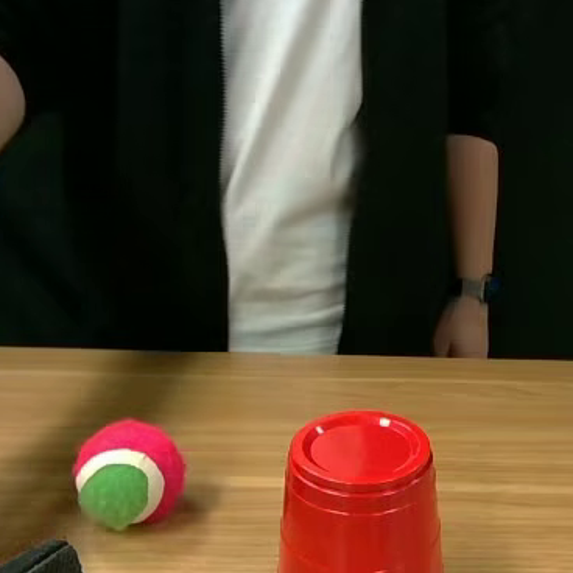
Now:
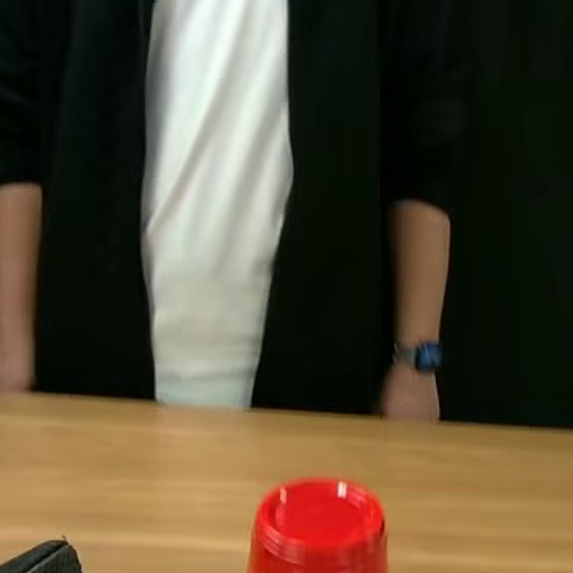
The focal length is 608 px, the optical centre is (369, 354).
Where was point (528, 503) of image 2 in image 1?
out of view
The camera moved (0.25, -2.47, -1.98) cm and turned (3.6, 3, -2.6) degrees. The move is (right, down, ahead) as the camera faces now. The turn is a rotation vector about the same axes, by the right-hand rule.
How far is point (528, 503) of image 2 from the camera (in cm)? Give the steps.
Same point in image 1: out of view, so can't triangulate
Depth by eye: about 52.0 cm
